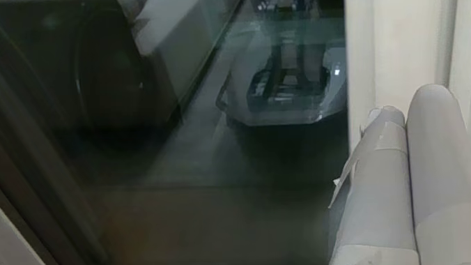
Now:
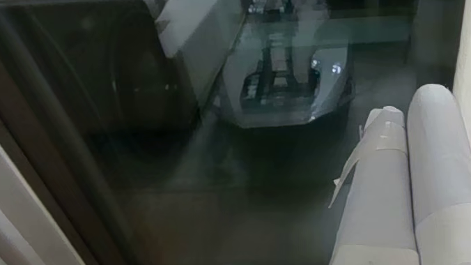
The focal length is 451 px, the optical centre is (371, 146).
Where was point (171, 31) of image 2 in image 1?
[150, 29]
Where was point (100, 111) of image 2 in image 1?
[67, 104]
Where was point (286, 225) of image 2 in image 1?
[255, 228]
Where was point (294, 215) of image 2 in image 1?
[264, 218]
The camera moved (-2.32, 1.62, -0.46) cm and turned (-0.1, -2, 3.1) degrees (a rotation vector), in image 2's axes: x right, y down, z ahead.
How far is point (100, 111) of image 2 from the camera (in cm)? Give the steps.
Match in image 1: (67, 104)
Lens distortion: too large to triangulate
Estimated depth ≈ 87.6 cm
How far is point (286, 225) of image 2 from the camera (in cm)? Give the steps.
Match in image 1: (255, 228)
Lens distortion: small
With the camera's turn undone = (255, 228) rotated by (0.1, 2, -3.1) degrees = (276, 232)
Parallax in x = 276 - 286 = -10 px
Pixels from centre = 276 - 371 = -95 px
Depth = (focal length × move right - pixels from centre × move ahead) / parallax = (451 × (-2.32) - (-95) × (-0.46)) / (-10) = (-1046.32 - 43.7) / (-10) = -1090.02 / (-10) = 109.0 cm
